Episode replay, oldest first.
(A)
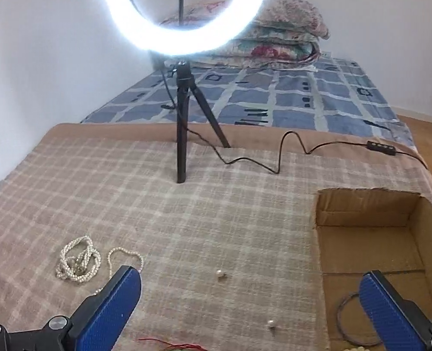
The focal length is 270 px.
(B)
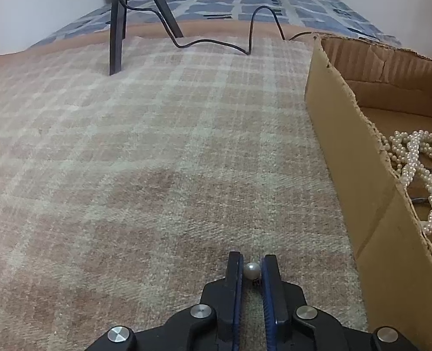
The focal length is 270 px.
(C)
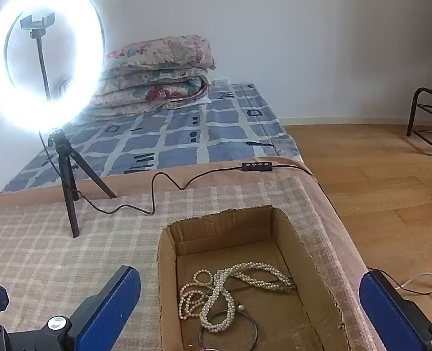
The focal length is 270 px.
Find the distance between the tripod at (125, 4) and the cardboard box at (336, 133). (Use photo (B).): 0.306 m
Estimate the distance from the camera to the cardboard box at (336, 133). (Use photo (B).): 0.136 m
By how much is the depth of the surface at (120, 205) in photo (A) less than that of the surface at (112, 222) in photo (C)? 0.067 m
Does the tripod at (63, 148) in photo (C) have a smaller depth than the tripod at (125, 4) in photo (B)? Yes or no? no
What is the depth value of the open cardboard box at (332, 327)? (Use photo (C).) 0.226 m
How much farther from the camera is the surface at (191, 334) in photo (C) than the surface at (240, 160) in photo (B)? 0.103 m
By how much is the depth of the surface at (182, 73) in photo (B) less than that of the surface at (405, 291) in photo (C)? 0.303 m
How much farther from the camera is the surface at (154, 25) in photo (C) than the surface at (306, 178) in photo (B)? 1.253 m
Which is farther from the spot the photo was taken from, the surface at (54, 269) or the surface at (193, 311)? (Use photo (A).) the surface at (54, 269)
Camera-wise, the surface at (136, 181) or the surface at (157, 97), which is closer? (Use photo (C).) the surface at (136, 181)
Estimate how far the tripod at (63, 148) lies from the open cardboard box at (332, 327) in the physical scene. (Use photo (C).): 0.524 m
